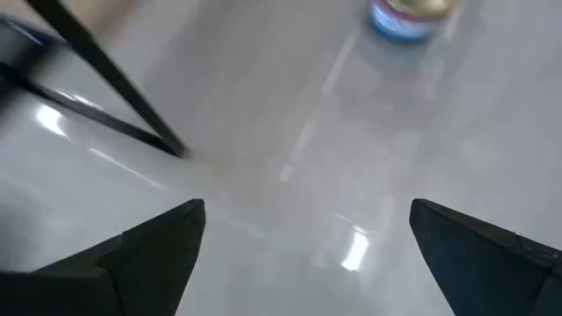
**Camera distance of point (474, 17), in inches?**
about 12.1 in

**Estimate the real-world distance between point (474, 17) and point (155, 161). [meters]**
about 0.366 m

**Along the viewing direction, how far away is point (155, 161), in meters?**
about 0.261 m

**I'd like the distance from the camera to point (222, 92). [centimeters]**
about 28.4 cm

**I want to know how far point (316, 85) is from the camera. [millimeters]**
about 284 mm

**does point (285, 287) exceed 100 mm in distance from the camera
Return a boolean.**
true

